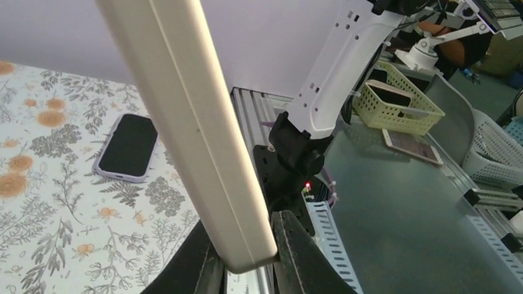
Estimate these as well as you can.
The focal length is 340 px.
1. which way to nudge the arm for the phone case at (x=132, y=178), left or right
Left.
2. How much approach distance remains between the fingertips and the phone case at (x=132, y=178)? Give it in metres.
0.334 metres.
